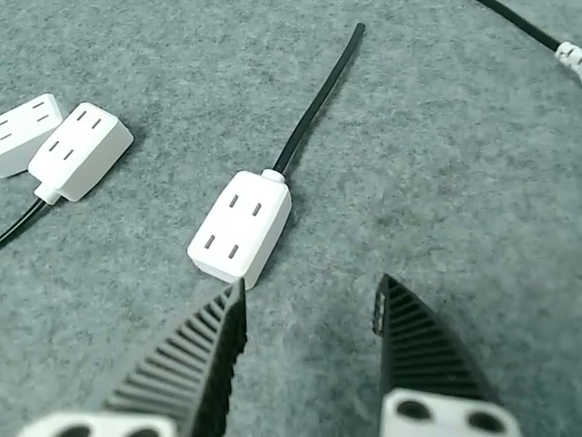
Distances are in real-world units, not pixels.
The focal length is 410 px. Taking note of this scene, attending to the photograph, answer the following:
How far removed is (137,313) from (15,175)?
4.39 inches

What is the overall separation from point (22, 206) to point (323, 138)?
16.3 centimetres

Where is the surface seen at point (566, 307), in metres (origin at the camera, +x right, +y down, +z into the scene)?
(0.115, 0.037, 0.167)

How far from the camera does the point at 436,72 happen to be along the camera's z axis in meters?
0.217

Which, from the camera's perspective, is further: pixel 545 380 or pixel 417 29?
pixel 417 29

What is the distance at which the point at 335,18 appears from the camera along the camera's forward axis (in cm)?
24.1

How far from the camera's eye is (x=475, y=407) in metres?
0.078

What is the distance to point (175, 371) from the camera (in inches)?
3.47

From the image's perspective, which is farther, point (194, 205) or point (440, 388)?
point (194, 205)

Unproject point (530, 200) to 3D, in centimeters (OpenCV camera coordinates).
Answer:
(11.2, -0.7, 18.5)

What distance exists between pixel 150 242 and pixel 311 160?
0.283 feet

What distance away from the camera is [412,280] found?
0.577 feet

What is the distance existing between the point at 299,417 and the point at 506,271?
10.5 cm

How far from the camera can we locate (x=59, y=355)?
0.181 m

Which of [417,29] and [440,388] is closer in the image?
[440,388]

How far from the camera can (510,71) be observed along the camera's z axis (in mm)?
212

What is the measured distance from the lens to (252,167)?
205mm

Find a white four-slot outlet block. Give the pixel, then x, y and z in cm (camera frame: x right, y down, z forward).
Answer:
(241, 228), at (-1.7, 0.5, 17.0)
